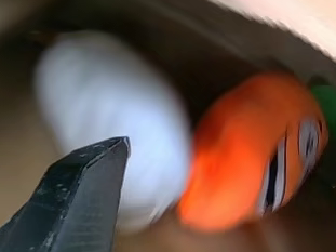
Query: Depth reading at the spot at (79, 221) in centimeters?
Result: 7.4
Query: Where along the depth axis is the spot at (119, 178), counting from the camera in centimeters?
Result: 10.4
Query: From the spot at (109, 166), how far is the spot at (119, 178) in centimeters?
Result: 1.0
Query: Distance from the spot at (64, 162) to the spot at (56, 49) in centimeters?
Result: 8.0
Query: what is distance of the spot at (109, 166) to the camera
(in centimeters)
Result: 9.5
